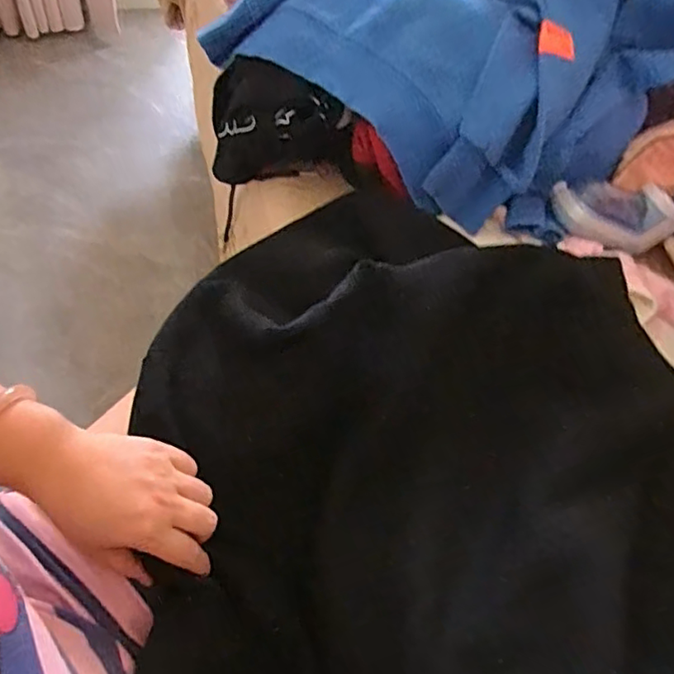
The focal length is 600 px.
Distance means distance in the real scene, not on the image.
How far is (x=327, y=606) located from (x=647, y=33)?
1.887ft

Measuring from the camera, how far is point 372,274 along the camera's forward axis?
47.2cm

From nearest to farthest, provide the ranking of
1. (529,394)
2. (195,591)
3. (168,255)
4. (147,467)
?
(147,467), (195,591), (529,394), (168,255)

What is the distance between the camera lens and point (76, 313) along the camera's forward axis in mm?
983

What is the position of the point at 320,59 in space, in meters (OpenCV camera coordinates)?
(-0.020, -0.264, 0.580)

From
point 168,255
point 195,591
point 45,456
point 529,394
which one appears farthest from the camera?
point 168,255

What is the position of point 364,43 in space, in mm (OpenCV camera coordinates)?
(22, -275, 577)

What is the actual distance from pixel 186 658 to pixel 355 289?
11.86 inches

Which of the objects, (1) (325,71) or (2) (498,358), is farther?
(1) (325,71)

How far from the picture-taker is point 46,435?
1.151 feet

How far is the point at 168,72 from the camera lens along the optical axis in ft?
4.42

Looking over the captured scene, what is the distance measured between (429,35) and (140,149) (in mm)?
894

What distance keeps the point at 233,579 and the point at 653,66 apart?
58.7 cm

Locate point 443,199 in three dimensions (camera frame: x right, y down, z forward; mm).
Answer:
(100, -135, 610)

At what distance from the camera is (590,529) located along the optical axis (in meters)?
0.43

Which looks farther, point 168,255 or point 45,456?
point 168,255

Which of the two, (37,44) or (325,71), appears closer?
(325,71)

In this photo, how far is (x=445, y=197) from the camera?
24.00 inches

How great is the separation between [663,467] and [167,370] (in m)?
0.37

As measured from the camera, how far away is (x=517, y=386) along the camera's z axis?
477mm

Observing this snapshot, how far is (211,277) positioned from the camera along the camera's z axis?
0.52 meters

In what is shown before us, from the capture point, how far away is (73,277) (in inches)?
40.12

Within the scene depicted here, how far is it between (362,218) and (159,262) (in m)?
0.53
